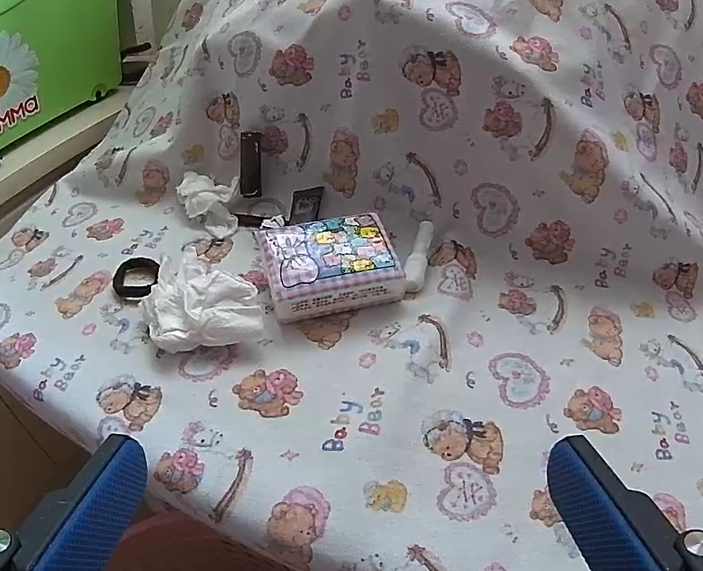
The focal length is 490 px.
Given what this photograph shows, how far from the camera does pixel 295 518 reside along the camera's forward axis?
0.18 metres

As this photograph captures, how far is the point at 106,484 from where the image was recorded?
0.09 meters

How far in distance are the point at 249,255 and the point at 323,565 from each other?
0.20 metres

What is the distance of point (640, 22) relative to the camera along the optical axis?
273 millimetres

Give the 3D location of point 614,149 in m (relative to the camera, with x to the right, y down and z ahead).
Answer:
(0.165, -0.086, 0.265)

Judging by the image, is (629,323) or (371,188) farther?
(371,188)

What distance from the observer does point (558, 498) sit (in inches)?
3.83

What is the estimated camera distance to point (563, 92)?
0.26 metres

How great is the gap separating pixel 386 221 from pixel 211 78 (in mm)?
178

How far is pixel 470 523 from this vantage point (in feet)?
0.58

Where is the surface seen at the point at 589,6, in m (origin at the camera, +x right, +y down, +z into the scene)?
(0.165, -0.195, 0.268)

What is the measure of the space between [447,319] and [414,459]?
0.09 m

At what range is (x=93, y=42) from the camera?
48.2 cm

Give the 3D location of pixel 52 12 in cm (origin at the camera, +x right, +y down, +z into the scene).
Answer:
(-33.0, -30.7, 40.2)

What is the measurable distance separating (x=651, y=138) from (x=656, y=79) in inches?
1.91

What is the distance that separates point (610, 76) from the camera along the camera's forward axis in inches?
10.78

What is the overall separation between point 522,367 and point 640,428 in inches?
2.87

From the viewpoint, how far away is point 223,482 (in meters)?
0.19

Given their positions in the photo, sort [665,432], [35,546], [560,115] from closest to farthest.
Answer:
[35,546] < [665,432] < [560,115]

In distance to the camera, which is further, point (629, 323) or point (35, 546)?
point (629, 323)

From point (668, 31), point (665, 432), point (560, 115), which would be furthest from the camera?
point (668, 31)

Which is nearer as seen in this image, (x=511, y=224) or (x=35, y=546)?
(x=35, y=546)

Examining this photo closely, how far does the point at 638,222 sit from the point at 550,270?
6.8cm
